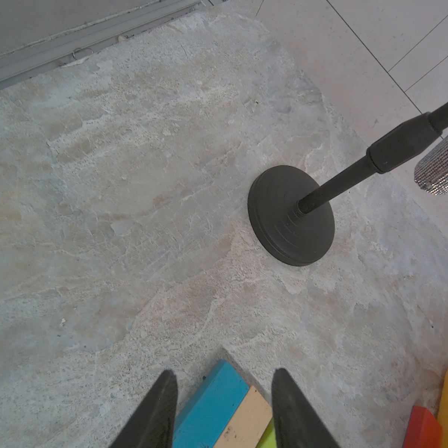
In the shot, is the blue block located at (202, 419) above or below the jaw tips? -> below
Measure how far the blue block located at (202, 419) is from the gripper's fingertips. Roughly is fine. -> 0.12 meters
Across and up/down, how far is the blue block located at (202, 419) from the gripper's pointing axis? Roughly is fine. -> left: 0.02 meters / down: 0.11 meters
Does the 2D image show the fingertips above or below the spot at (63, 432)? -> above
